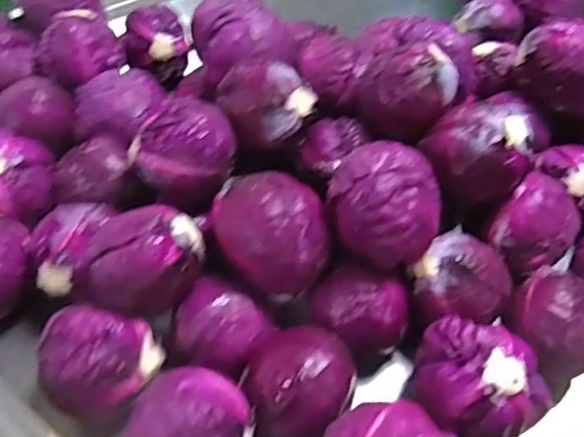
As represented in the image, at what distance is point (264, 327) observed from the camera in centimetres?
54.0

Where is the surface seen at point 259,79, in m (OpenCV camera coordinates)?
(-0.034, -0.144, 0.604)

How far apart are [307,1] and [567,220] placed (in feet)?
2.470

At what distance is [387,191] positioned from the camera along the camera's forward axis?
20.02 inches

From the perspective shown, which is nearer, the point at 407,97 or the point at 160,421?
the point at 160,421

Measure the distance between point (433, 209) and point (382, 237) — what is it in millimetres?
58

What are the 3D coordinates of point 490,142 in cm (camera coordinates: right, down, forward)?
(18.8, -7.2, 55.2)

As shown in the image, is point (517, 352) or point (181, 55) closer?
point (517, 352)

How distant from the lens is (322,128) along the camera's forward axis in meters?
0.624

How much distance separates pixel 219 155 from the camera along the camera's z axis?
56.8cm

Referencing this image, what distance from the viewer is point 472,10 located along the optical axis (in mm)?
898

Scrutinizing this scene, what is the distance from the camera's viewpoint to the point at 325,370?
49.3 centimetres

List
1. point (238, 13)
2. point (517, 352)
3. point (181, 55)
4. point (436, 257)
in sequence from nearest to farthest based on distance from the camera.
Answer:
point (517, 352), point (436, 257), point (238, 13), point (181, 55)

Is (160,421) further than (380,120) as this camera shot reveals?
No

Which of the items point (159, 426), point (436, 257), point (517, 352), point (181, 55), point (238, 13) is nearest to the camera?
point (159, 426)

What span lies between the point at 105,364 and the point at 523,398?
1.143 feet

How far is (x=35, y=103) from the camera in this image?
716mm

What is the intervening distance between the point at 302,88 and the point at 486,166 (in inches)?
7.95

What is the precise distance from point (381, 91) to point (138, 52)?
42.7cm

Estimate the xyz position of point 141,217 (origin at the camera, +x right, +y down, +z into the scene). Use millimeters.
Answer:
(-134, -1, 515)

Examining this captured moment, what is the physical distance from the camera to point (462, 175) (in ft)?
1.864

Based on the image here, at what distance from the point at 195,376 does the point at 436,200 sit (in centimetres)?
26.6

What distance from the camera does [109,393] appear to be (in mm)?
484
